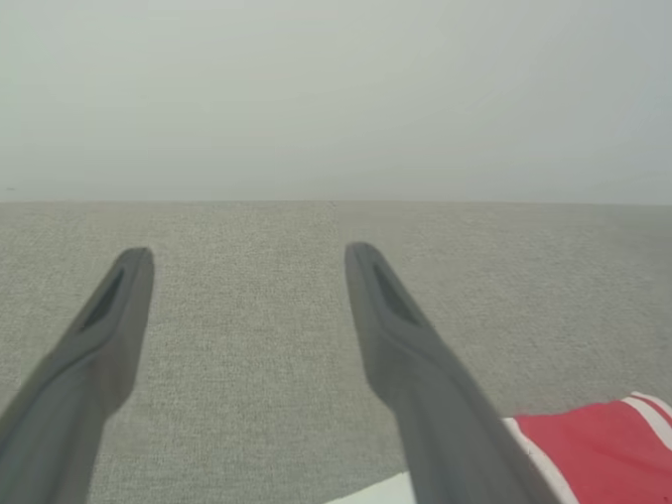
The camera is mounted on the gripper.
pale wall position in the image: column 275, row 32
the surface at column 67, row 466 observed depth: 6.2 cm.
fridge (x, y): Not in frame.
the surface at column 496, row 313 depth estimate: 32.1 cm.
